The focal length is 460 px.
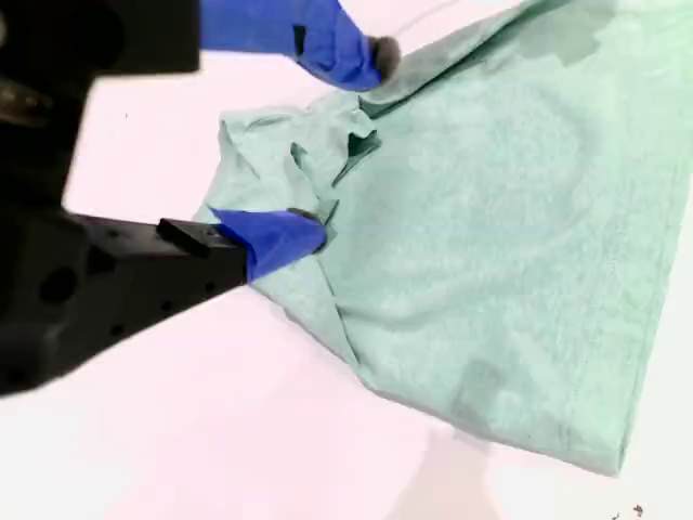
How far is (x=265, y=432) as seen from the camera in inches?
9.12

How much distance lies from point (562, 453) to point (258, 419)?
14.8 centimetres

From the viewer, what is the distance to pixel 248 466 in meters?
0.23

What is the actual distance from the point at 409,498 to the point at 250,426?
3.82 inches

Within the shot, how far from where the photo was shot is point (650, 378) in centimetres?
14.7

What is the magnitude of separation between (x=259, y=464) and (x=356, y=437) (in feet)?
0.20

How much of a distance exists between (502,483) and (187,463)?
17.6 centimetres

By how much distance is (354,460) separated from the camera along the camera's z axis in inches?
7.77

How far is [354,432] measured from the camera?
202 mm

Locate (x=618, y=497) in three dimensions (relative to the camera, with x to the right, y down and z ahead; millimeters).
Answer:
(73, 80, 140)

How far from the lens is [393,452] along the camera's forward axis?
18.8cm

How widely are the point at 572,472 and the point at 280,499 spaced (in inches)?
5.09

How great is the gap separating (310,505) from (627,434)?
0.434ft

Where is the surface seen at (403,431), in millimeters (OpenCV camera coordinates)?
(13, 80, 188)

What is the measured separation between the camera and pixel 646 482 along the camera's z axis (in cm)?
13.8

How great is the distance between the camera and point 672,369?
0.473 feet

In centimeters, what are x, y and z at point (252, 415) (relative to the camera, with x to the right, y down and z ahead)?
(-6.0, 9.3, 24.0)

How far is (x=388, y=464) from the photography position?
0.617 feet
